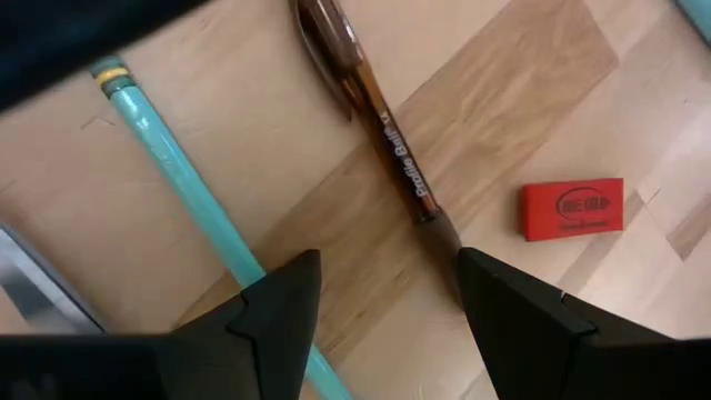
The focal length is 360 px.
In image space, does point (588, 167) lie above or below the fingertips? Above.
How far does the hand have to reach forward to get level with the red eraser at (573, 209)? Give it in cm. 2.2 centimeters.
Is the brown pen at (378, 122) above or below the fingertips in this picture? Above.
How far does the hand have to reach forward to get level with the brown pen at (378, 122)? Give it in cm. 1.2 centimeters.
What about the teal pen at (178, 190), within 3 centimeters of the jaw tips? No.
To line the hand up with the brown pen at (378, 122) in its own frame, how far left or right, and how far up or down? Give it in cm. 0.4 centimeters left; 4.1 centimeters up.
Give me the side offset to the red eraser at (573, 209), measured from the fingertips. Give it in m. 0.066 meters right.
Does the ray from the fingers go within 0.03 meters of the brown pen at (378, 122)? No.
